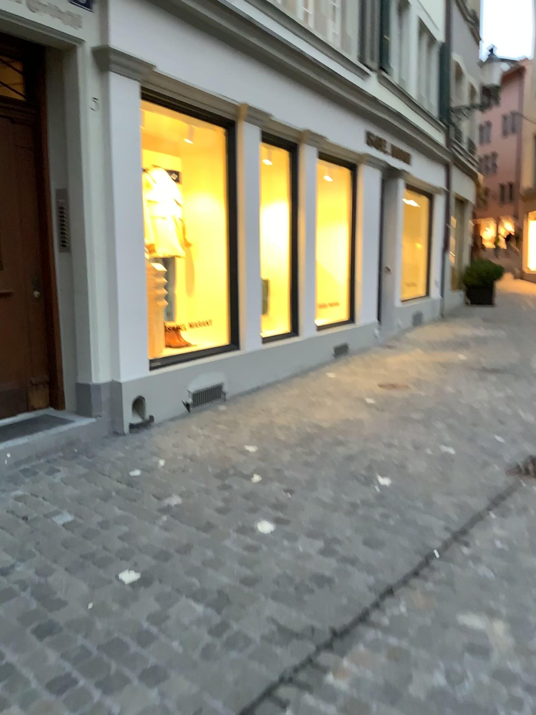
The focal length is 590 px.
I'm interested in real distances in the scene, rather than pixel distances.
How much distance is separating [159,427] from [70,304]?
1.16 metres

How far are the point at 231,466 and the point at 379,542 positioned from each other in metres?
1.23

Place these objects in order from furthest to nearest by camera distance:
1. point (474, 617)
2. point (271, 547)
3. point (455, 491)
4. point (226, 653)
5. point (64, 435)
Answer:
point (64, 435) → point (455, 491) → point (271, 547) → point (474, 617) → point (226, 653)

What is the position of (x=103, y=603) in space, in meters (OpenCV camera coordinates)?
(-0.64, 1.00, 2.33)

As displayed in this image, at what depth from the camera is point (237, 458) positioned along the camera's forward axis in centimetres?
394

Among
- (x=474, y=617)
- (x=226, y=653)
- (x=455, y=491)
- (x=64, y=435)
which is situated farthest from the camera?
(x=64, y=435)

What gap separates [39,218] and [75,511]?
235cm

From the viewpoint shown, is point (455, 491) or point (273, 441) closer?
point (455, 491)

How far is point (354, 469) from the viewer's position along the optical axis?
377 cm

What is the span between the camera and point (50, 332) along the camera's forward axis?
455 cm

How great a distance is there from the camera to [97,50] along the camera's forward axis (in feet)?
13.4

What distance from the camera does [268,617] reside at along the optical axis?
2266mm

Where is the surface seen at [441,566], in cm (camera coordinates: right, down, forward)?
(77, 96, 261)

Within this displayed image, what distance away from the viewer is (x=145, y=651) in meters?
2.06

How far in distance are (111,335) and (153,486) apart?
1386 millimetres

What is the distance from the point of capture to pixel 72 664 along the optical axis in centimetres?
199

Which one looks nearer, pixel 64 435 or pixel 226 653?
pixel 226 653

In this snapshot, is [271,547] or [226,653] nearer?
[226,653]

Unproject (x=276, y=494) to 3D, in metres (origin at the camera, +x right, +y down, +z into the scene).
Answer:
(0.05, 0.82, 3.38)

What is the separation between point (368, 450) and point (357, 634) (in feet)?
6.65

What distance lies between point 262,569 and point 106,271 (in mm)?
2601

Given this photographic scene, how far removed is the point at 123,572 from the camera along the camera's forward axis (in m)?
2.55

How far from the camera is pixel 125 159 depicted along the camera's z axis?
14.1 ft
